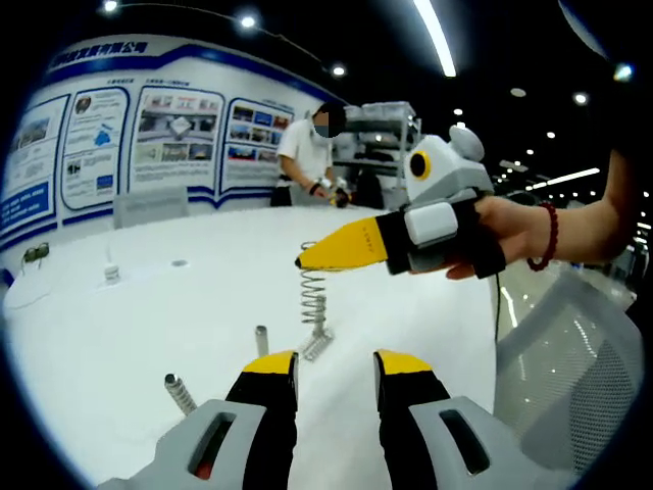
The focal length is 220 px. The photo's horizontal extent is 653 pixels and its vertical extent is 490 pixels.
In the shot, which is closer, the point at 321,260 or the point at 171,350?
the point at 321,260

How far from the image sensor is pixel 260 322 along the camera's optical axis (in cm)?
27.5

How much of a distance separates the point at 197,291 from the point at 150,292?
0.319ft

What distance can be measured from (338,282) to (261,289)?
0.149 metres

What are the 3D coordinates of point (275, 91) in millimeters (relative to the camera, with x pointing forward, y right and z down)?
(2118, -709, -1998)

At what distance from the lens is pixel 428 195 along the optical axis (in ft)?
0.581

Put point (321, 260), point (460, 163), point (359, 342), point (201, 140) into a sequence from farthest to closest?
point (201, 140), point (359, 342), point (460, 163), point (321, 260)

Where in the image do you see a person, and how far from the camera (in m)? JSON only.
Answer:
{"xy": [307, 153], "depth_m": 1.442}

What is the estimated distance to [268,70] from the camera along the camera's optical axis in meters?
1.898

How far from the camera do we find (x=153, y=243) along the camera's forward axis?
1.620 ft

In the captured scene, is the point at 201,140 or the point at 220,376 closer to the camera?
the point at 220,376

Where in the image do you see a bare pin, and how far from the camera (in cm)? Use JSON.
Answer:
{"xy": [262, 340], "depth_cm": 17.9}

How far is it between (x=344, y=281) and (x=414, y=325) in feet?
0.570

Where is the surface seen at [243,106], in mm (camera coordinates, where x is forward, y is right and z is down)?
(1881, -995, -1605)

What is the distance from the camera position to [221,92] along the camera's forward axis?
5.254 ft

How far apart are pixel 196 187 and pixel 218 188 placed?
271mm

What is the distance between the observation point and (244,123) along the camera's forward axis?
1981mm

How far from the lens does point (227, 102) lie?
1.707 m

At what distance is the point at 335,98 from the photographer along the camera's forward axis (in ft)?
9.770
